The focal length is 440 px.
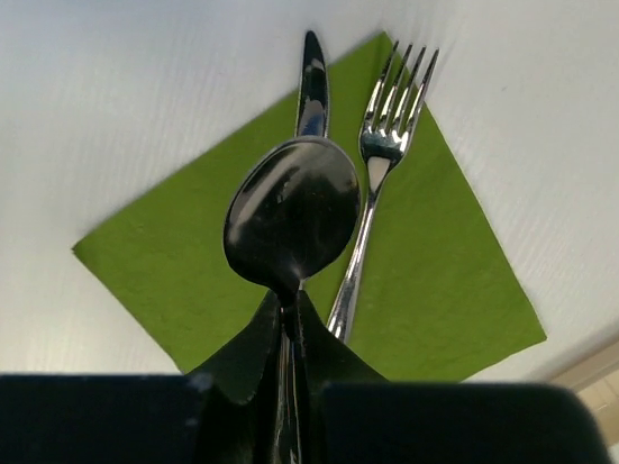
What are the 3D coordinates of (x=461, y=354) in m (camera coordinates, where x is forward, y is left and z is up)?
(0.265, -0.091, -0.074)

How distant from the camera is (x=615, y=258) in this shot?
0.811 feet

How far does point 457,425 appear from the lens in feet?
0.103

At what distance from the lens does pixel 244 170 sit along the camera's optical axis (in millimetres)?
230

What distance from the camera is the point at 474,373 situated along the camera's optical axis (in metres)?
0.270

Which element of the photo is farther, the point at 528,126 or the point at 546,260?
the point at 546,260

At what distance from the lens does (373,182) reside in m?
0.230

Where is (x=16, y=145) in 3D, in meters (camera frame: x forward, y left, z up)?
(0.226, 0.155, 0.046)

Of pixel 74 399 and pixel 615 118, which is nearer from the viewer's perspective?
pixel 74 399

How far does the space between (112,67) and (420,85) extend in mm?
151

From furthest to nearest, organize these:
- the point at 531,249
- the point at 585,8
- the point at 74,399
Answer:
the point at 531,249
the point at 585,8
the point at 74,399

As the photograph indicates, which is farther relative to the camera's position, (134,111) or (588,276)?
(588,276)

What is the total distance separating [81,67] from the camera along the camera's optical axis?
0.703ft

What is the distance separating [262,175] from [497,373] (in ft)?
0.742

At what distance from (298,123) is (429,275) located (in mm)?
111

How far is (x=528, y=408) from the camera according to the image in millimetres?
32

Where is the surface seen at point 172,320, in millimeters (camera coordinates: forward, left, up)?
(258, 82, -53)

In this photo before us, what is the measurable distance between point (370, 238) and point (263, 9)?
0.126 meters

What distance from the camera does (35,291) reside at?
254 mm

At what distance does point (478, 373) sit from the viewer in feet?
0.886

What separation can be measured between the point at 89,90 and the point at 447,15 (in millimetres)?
177

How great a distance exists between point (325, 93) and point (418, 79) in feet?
0.149

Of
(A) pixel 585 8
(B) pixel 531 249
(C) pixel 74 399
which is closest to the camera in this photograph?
(C) pixel 74 399
